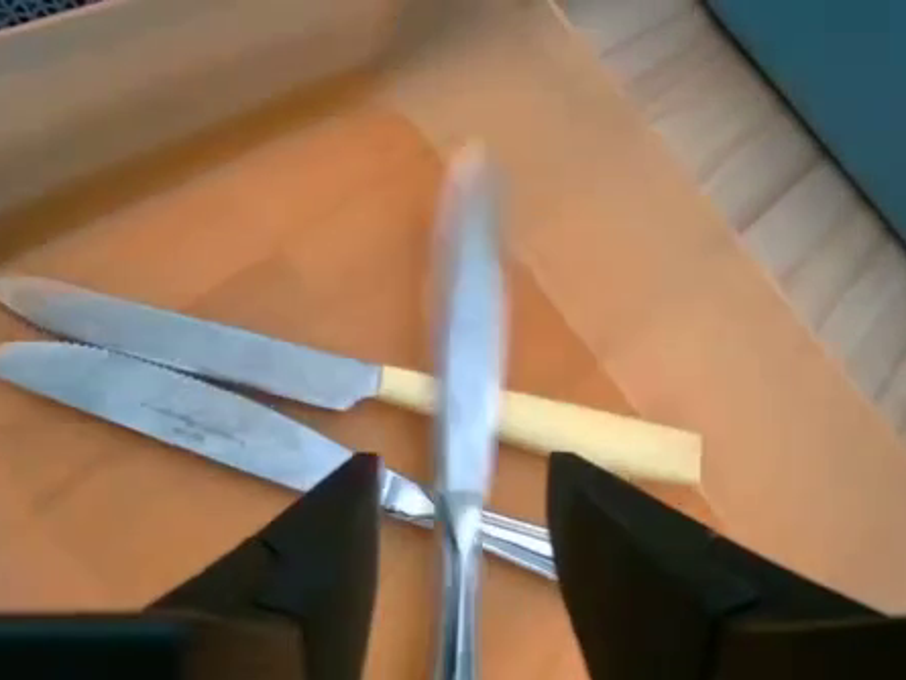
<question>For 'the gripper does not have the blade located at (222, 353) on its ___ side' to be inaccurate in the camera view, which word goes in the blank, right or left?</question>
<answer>Left</answer>
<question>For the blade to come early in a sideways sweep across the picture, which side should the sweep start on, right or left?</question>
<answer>Left</answer>
